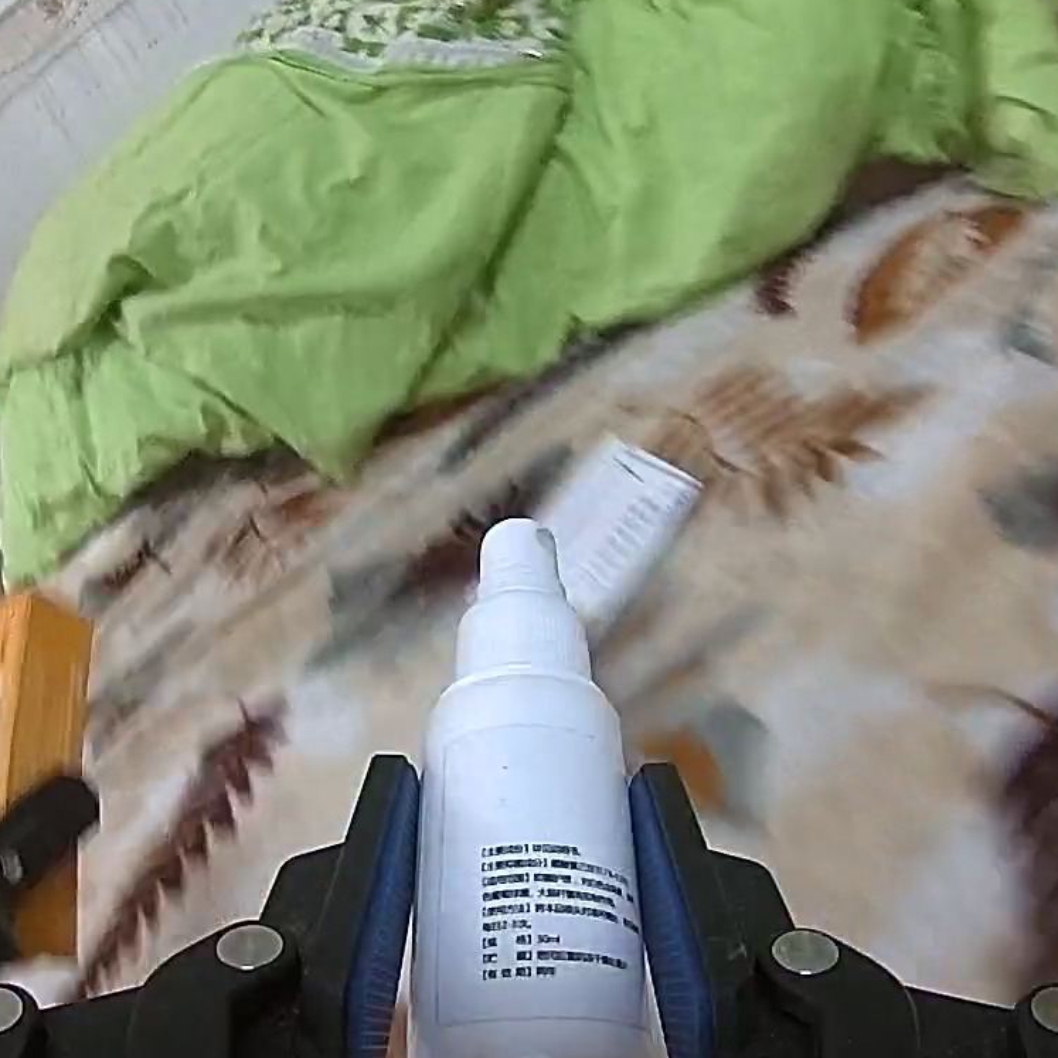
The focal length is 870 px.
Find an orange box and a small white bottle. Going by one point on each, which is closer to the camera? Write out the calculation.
Orange box: at (16, 672), depth ~ 19.0 cm
Small white bottle: at (527, 914), depth ~ 9.3 cm
Compare the depths: 9.3 < 19.0
Closer to the camera: small white bottle
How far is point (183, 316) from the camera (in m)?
0.601
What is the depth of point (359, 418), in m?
0.603
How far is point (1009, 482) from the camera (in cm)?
31.1
